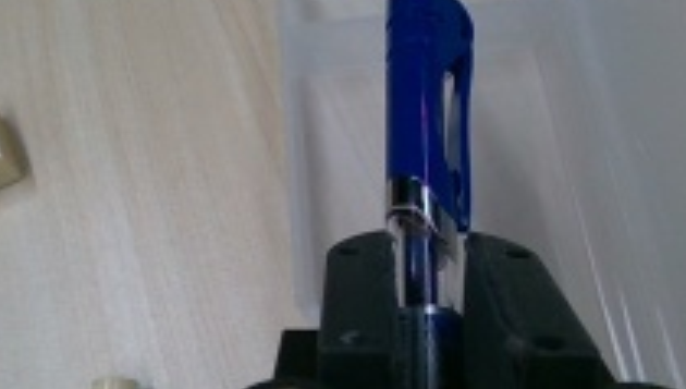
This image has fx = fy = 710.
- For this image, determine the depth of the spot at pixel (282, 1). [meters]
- 0.210 meters
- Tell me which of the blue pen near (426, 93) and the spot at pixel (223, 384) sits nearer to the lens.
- the blue pen near (426, 93)
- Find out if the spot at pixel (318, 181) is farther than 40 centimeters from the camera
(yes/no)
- no
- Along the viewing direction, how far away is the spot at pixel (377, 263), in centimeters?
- 9.2 centimeters
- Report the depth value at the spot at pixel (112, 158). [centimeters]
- 19.2 centimeters
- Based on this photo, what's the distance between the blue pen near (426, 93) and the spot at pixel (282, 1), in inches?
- 4.3 inches
